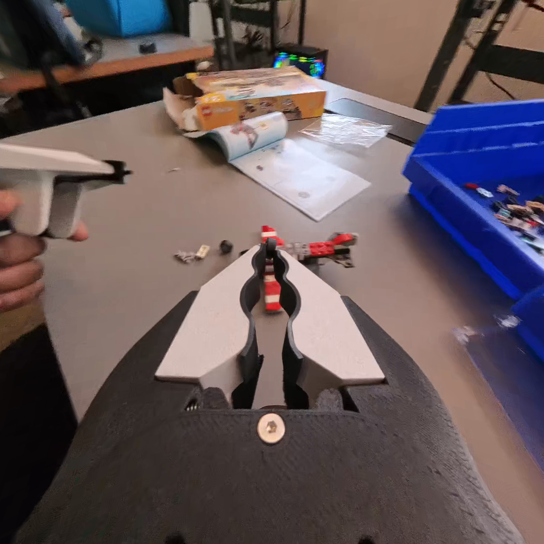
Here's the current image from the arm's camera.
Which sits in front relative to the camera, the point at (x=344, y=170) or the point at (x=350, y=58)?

The point at (x=344, y=170)

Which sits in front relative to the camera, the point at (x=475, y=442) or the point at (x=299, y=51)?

The point at (x=475, y=442)

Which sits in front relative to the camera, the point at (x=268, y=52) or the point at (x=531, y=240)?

The point at (x=531, y=240)

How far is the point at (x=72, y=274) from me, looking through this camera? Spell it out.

Two hundred forty-three millimetres

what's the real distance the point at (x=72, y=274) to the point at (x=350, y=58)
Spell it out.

Three thousand two hundred eleven millimetres

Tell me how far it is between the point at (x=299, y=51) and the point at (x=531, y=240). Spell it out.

Two thousand five hundred ninety-one millimetres

